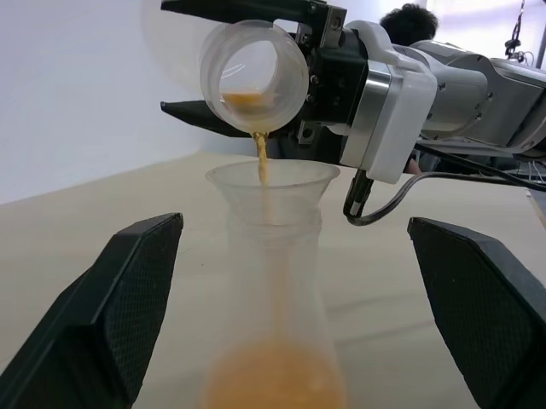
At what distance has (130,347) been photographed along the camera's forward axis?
66mm

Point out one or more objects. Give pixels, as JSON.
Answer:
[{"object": "funnel", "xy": [273, 182]}]

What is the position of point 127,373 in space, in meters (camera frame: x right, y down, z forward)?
(-0.028, 0.033, 0.065)

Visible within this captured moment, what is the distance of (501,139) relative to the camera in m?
0.224

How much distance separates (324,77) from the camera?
15.1cm

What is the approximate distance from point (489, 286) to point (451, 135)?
176mm

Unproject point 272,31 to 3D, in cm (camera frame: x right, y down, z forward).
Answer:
(0.0, -7.7, 14.7)

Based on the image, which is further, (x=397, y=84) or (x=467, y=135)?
(x=467, y=135)

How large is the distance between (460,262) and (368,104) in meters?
0.095

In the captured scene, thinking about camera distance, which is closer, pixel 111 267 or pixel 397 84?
pixel 111 267

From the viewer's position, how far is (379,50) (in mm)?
154

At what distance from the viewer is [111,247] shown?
71 millimetres

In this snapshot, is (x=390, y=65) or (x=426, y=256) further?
(x=390, y=65)

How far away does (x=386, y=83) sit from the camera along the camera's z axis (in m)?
0.147

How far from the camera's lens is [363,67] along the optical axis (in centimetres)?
15.0

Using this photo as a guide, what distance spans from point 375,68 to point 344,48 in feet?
0.060

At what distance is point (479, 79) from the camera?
0.631 feet
